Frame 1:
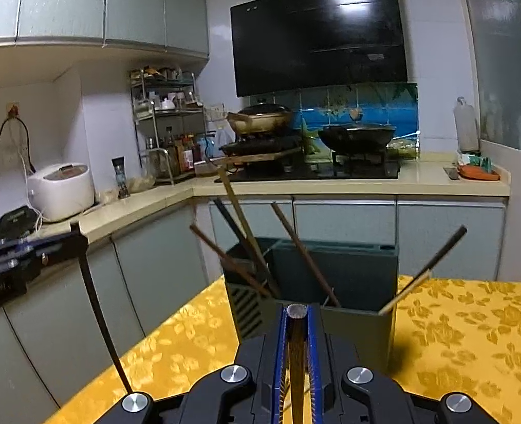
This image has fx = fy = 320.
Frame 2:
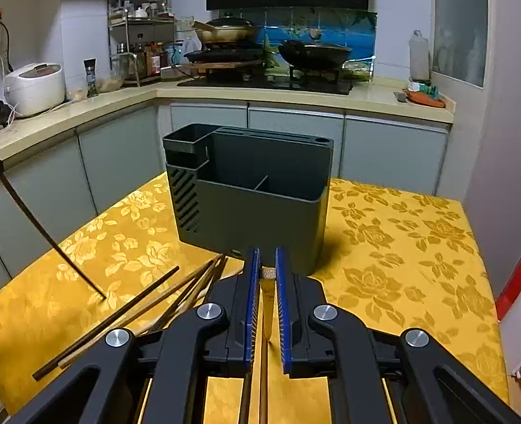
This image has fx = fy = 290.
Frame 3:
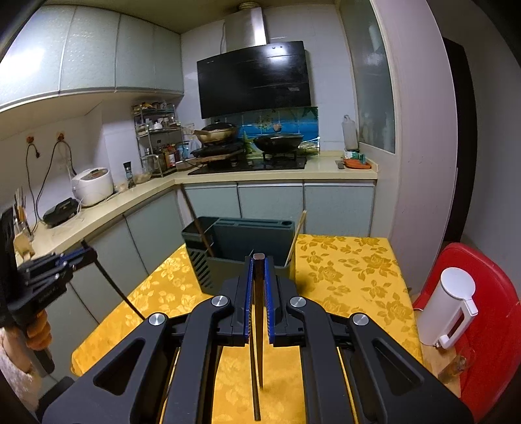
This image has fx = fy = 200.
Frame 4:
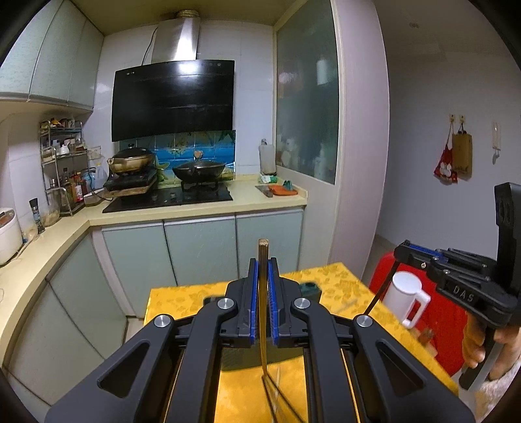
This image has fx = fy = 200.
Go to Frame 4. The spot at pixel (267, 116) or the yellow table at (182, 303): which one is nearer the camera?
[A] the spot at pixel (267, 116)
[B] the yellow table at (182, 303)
B

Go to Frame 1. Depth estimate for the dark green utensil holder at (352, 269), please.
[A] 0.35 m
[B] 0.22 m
A

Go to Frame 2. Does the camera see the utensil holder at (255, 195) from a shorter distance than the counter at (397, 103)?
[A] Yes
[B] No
A

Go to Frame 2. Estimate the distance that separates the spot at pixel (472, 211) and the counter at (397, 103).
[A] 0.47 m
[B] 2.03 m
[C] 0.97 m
A

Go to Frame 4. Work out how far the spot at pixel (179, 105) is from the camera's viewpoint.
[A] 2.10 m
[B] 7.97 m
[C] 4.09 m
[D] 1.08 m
D

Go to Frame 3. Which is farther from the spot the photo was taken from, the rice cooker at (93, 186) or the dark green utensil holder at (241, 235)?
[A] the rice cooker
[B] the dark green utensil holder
A

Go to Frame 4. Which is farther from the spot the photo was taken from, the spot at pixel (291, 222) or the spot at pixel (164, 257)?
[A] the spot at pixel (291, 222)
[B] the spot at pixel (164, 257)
A

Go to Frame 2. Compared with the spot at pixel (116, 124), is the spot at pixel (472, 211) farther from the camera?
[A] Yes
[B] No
B

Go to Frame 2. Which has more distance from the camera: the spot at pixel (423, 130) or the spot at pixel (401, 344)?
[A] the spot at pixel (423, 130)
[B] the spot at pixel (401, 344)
A

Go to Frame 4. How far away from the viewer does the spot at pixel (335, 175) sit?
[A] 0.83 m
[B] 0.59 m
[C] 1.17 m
A

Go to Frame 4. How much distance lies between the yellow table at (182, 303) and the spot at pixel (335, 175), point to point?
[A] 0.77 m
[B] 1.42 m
A

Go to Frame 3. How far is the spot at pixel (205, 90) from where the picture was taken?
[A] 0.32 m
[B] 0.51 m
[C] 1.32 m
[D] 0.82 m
C

